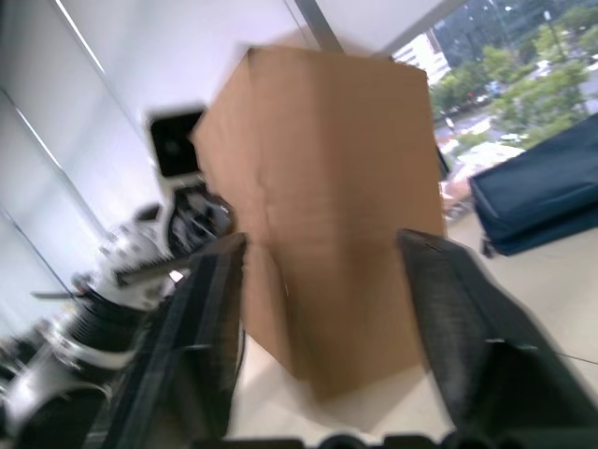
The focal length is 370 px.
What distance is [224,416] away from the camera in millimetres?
69

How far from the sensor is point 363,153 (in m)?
0.099

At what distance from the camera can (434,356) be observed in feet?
0.248

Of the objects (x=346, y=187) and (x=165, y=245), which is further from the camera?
(x=165, y=245)

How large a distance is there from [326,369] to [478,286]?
54 mm

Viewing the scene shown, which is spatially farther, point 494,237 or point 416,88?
point 494,237

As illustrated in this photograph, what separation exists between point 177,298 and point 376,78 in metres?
0.075

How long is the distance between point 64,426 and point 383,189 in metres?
0.291

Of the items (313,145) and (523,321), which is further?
(313,145)

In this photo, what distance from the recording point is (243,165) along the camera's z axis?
0.114m

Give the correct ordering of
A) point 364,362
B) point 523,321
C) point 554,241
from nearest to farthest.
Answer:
1. point 523,321
2. point 364,362
3. point 554,241

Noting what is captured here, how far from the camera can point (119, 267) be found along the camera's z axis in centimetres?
25.3

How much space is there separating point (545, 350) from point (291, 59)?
8.8 centimetres

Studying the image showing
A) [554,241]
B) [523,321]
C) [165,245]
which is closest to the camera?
[523,321]

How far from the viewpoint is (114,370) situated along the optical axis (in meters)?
0.274

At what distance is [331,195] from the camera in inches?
4.03

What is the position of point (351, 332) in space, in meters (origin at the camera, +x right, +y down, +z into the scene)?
(0.014, 0.029, 0.097)

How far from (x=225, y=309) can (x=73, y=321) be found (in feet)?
0.835

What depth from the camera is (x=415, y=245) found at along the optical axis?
8.7 cm

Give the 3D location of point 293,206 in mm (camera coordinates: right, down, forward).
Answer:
(-2, -4, 103)

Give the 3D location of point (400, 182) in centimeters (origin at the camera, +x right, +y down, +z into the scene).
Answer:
(2.8, -1.1, 10.4)

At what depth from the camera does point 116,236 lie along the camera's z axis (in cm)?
27.1
